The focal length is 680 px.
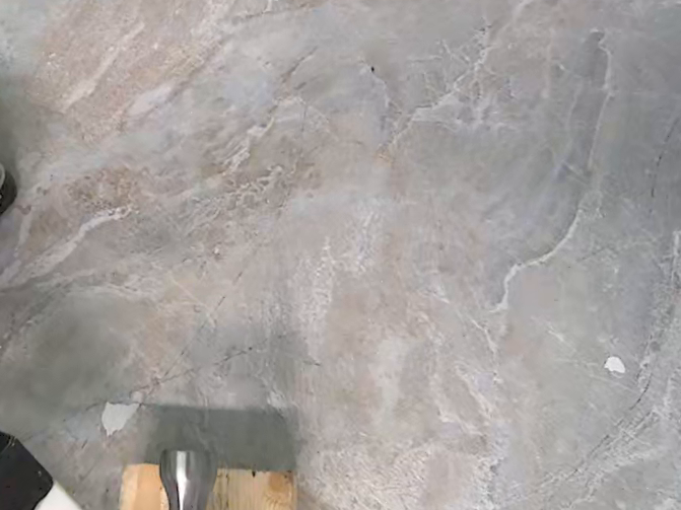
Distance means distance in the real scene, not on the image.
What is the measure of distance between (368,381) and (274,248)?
83 millimetres

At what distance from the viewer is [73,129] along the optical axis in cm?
40.4

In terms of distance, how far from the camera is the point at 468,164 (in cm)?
40.9

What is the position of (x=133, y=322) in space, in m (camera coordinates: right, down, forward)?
(-0.116, 0.035, 0.366)

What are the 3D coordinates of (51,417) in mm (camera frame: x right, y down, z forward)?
(-156, 82, 346)

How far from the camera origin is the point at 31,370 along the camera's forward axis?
353mm

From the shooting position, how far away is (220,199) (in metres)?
0.393

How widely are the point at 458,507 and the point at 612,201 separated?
0.565 feet

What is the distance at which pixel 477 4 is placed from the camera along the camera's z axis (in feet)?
1.459

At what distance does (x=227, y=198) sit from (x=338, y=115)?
0.266 feet

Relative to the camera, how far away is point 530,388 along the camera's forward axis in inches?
14.64

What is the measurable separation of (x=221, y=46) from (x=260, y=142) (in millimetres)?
71

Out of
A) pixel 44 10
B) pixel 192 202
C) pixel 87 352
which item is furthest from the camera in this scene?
pixel 44 10

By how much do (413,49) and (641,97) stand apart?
0.125 m

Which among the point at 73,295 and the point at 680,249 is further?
the point at 680,249

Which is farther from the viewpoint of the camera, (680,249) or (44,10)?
(44,10)

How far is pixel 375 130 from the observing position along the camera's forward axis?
413mm

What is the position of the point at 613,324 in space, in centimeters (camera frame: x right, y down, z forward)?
(12.8, 3.1, 38.5)

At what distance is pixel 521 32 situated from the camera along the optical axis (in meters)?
0.439

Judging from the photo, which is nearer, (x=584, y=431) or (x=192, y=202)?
(x=584, y=431)

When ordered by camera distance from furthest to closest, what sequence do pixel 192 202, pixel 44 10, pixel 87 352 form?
pixel 44 10, pixel 192 202, pixel 87 352

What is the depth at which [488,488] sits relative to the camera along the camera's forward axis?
355mm

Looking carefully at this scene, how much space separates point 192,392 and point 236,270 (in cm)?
6.8
